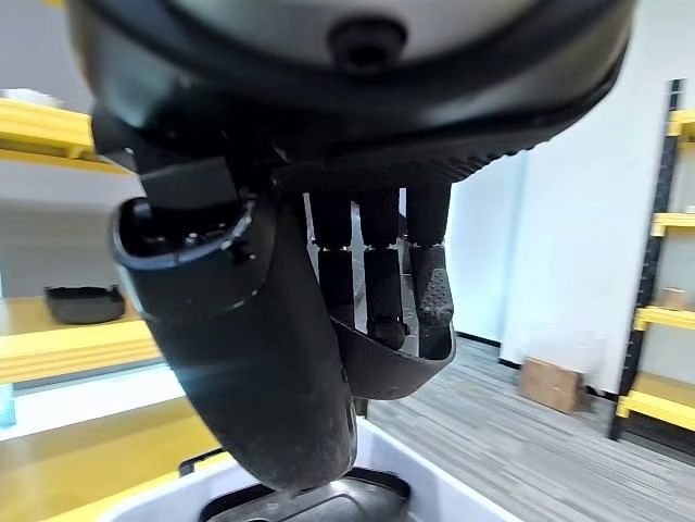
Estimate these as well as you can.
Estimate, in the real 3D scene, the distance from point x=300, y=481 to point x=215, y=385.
4.0 cm
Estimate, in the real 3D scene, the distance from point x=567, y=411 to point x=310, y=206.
186.7 cm
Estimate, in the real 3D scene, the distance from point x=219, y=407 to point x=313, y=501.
48.3 cm
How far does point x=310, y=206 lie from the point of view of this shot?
11.5 cm
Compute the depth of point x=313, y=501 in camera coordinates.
45.7 cm
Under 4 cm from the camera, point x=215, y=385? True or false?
false
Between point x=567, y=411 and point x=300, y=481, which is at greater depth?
point x=567, y=411
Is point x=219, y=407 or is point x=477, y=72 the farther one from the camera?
point x=219, y=407
